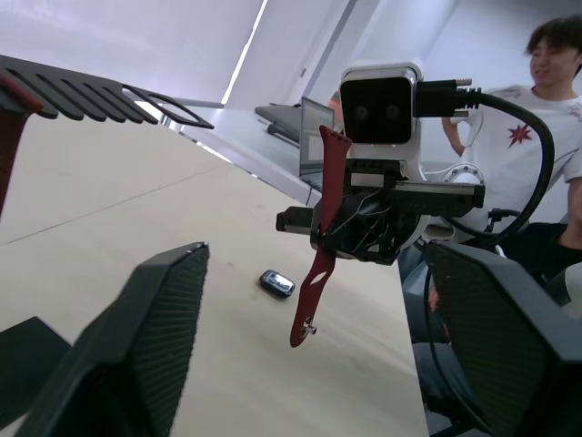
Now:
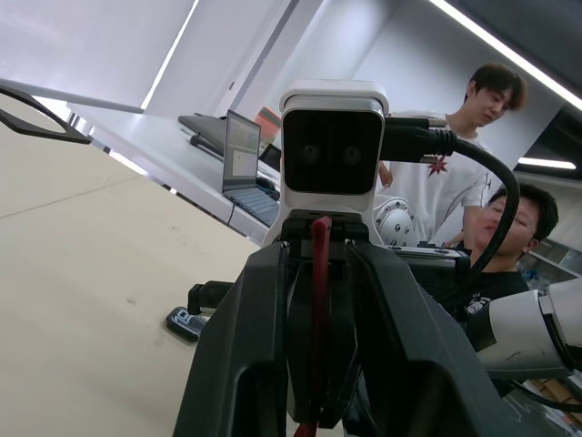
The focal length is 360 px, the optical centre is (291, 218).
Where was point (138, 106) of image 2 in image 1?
[219, 101]
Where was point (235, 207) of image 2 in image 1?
[312, 189]
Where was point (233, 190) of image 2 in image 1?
[309, 174]
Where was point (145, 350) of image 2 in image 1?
[244, 301]
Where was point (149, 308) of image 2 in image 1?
[245, 269]
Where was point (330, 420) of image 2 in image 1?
moved
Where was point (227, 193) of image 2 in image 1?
[304, 177]
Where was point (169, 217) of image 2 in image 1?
[254, 197]
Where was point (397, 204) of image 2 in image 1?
[466, 168]
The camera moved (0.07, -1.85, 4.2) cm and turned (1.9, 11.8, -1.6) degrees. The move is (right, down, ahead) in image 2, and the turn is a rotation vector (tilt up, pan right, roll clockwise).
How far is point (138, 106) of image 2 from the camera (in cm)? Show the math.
Same point in image 1: (219, 101)
Lens distortion: small
Corrected for the turn = (219, 101) rotated by (-1.9, -11.8, 1.6) degrees = (142, 104)
Parallax in x = 142 - 138 = 4 px, too small to triangulate
Depth ≈ 148.6 cm
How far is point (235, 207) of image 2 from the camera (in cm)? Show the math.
Same point in image 1: (312, 189)
Lens distortion: small
Corrected for the turn = (312, 189) rotated by (-1.9, -11.8, 1.6) degrees = (238, 200)
Parallax in y = 200 - 207 = -7 px, too small to triangulate
Depth ≈ 96.7 cm
